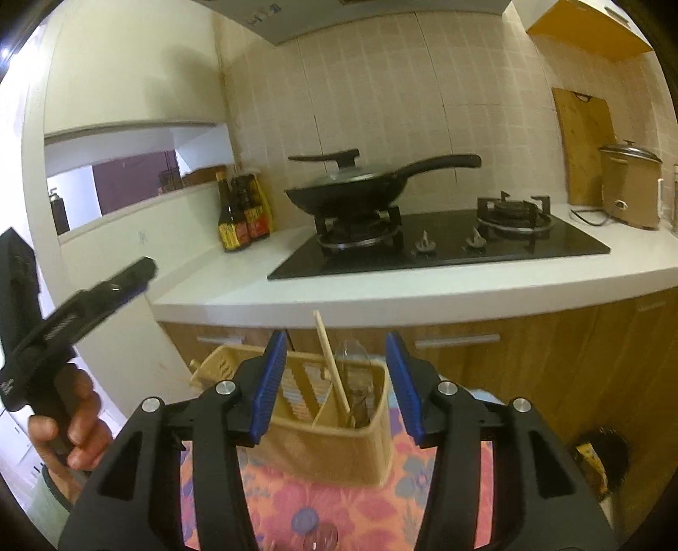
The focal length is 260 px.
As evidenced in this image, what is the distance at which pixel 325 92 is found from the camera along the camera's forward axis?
30.07 inches

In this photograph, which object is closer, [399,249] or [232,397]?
[232,397]

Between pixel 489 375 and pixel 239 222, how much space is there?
0.82 m

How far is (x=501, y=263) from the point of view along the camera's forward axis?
1.258 ft

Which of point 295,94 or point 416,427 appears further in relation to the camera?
point 295,94

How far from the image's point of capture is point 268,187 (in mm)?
976

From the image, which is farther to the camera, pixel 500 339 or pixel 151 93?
pixel 151 93

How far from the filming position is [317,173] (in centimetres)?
90.8

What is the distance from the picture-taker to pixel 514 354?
37.0 cm

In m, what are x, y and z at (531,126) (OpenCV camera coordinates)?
(0.688, -0.532, 0.613)

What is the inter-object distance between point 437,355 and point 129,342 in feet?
2.26

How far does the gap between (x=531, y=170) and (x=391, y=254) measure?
70.1 cm

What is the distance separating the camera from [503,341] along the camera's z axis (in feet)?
1.19

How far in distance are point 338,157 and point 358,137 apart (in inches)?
11.49

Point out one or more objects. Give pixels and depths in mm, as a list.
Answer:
- flowered cloth [297, 496]: 215 mm

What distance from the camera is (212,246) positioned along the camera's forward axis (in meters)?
0.81

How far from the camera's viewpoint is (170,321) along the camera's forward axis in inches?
21.69

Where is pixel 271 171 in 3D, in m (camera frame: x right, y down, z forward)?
(-0.258, -0.413, 0.943)
